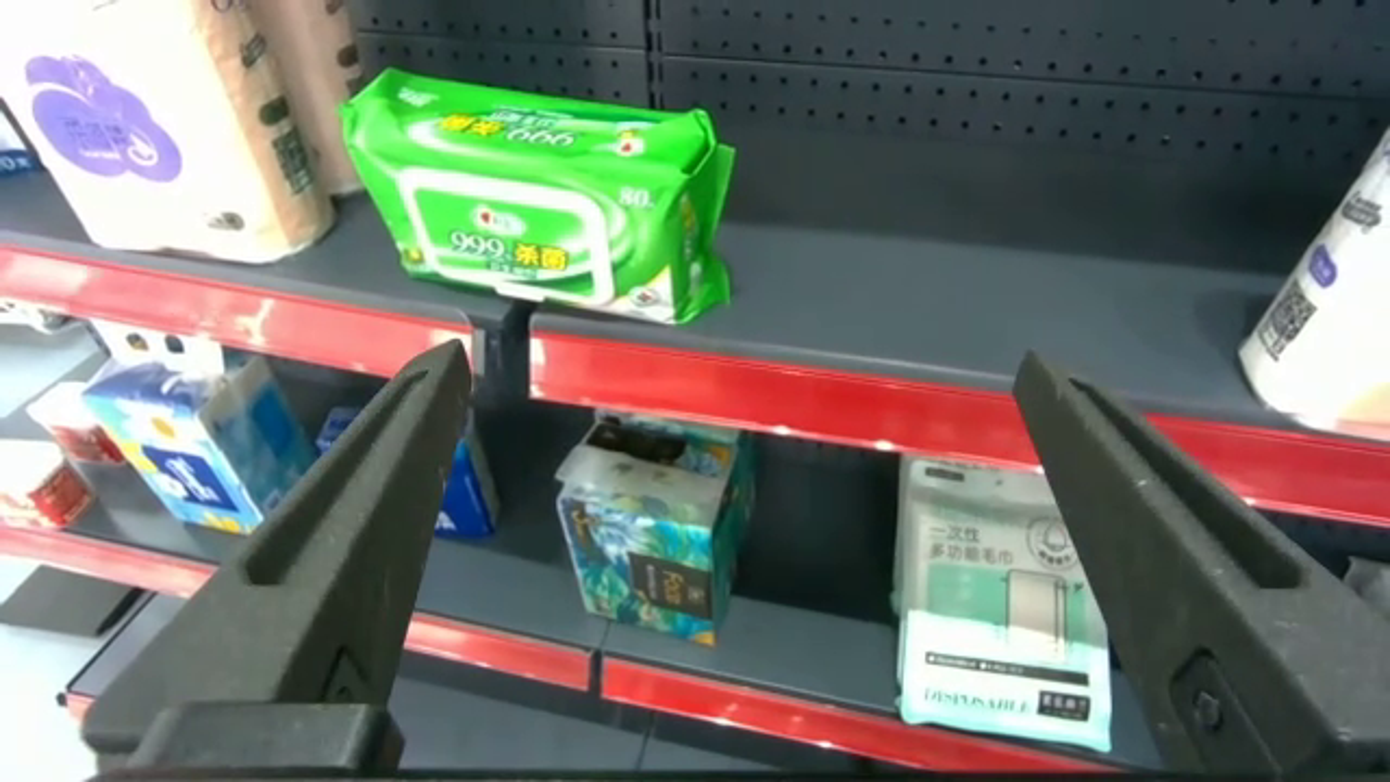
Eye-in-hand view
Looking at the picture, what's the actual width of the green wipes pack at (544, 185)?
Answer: 10.8cm
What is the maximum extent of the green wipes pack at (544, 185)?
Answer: 19.0cm
